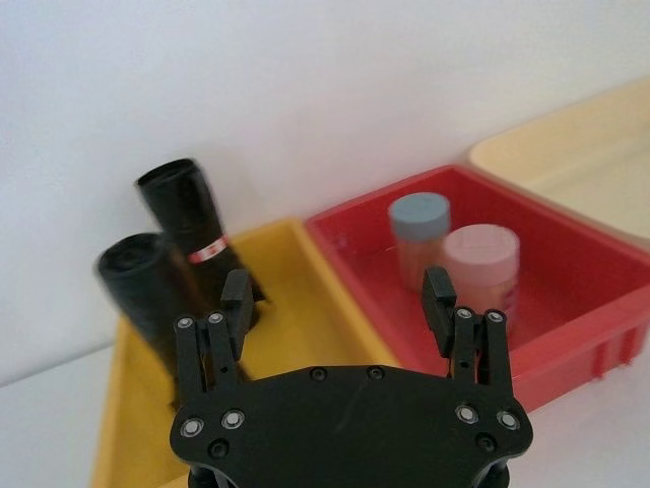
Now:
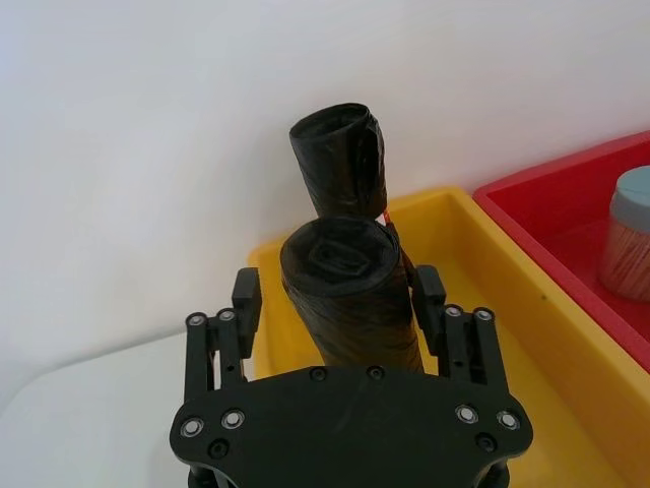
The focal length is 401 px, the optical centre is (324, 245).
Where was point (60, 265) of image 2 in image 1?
out of view
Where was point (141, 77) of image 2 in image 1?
[14, 141]
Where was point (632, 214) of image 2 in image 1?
[396, 229]
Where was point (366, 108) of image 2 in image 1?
[191, 162]
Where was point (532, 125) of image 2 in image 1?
[342, 170]
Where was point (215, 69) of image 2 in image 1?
[78, 134]
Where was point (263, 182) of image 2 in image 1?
[130, 221]
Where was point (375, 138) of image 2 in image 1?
[194, 182]
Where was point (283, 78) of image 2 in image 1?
[136, 140]
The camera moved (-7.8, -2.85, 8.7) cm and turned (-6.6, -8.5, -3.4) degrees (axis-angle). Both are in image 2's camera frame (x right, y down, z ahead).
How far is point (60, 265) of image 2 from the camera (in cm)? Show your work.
Match in image 1: out of view, so can't triangulate
Depth by eye ≈ 32.5 cm
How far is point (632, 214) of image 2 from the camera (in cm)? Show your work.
Match in image 1: (396, 229)
Lens distortion: small
With the camera's turn undone = (396, 229) rotated by (6.6, 8.5, 3.4) degrees = (463, 187)
Shift in x = 463 - 632 = -169 px
Pixels from centre = 463 - 324 = 139 px
Depth = (focal length × move right - pixels from centre × move ahead) / shift = (401 × (-7.8) - 139 × 8.7) / (-169) = (-3127.8 - 1209.3) / (-169) = -4337.1 / (-169) = 25.7 cm
